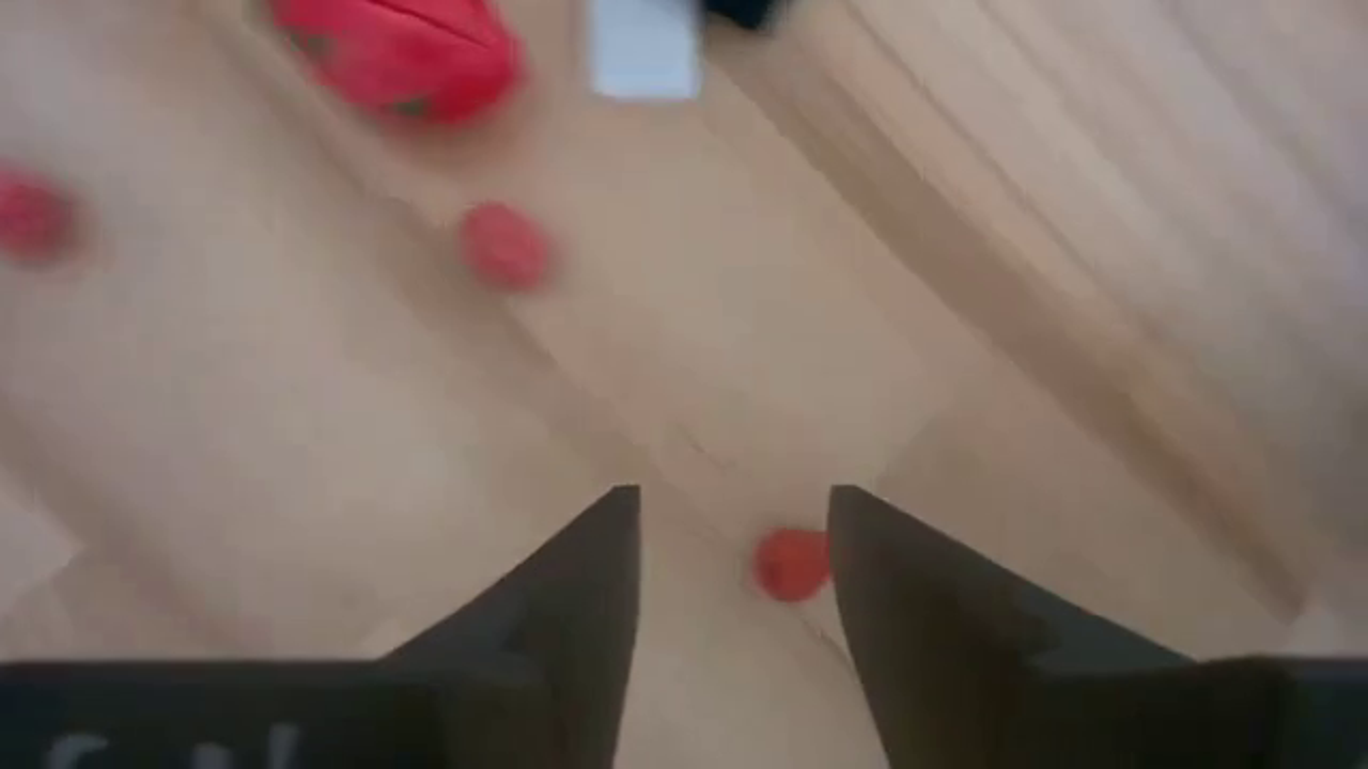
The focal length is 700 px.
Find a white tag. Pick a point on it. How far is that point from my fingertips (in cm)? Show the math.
Where the fingertips would meet: pixel (746, 506), depth ≈ 10.9 cm
White tag: pixel (644, 60), depth ≈ 23.4 cm
Ahead = object depth − fingertip depth = 23.4 − 10.9 = 12.5 cm
Right of the fingertips ≈ -2.2 cm
Down from the fingertips ≈ -12.9 cm
Distance = √(ahead² + right² + down²) = √(12.5² + (-2.2)² + (-12.9)²) = 18.1 cm
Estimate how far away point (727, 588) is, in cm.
23.3
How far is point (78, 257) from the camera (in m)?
0.210
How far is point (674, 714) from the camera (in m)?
0.229
